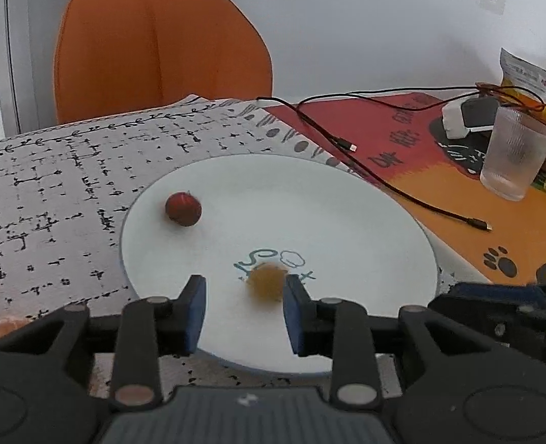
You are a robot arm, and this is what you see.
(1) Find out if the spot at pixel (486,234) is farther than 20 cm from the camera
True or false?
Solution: True
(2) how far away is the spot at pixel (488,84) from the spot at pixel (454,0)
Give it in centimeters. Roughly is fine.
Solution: It comes to 22 cm.
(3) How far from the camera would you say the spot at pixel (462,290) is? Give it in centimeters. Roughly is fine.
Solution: It's about 16 cm away.
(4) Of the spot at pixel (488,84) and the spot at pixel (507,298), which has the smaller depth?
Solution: The spot at pixel (507,298) is nearer the lens.
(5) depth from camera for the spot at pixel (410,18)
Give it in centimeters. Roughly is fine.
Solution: 76 cm.
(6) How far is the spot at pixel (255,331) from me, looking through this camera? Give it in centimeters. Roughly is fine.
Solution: Estimated at 22 cm.
